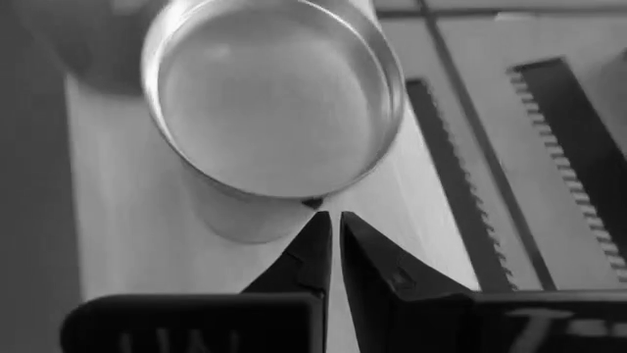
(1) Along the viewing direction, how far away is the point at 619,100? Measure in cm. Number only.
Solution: 179
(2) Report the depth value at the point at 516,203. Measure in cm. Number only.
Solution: 141
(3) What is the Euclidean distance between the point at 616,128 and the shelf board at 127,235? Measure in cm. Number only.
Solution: 236
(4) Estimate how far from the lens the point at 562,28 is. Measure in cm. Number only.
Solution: 190
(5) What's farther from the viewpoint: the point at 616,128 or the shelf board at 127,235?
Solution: point at 616,128
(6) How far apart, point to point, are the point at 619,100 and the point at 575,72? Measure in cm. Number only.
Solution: 30
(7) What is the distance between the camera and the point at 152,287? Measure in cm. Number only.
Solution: 14
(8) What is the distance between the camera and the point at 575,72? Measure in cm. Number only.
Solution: 179
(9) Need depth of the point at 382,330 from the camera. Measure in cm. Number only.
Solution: 6
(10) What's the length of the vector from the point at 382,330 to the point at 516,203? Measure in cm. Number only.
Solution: 163
